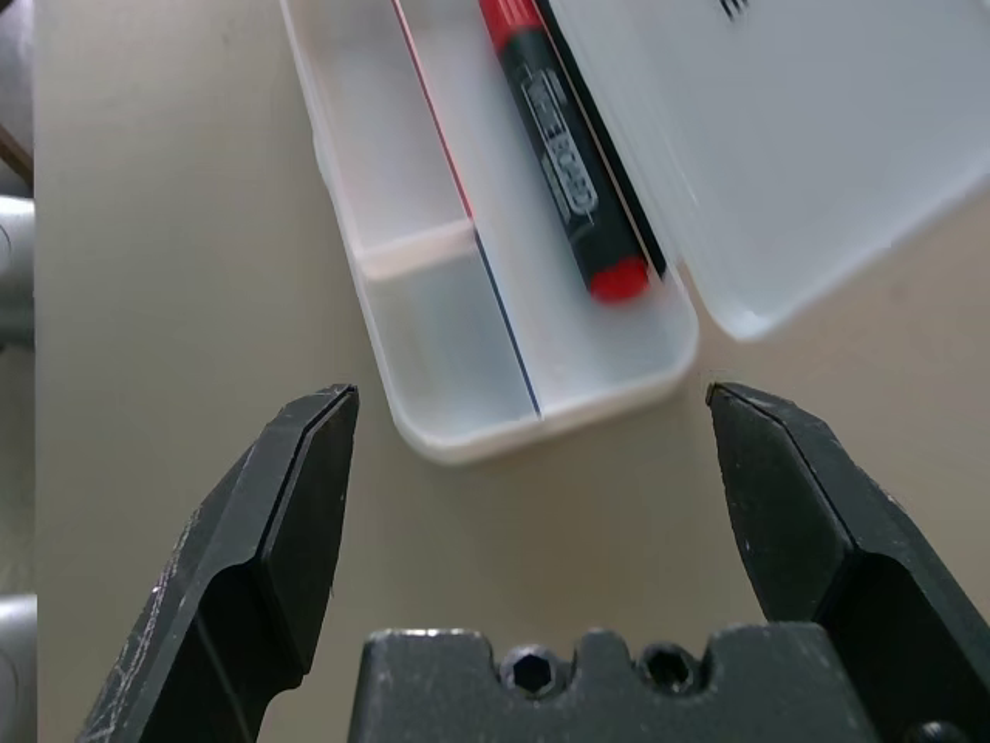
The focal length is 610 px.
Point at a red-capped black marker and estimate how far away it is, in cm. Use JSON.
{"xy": [596, 223], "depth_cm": 17.4}
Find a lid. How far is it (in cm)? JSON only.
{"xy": [792, 135], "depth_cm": 12.9}
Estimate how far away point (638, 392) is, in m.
0.17
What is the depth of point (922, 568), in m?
0.07
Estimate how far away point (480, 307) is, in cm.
18.1
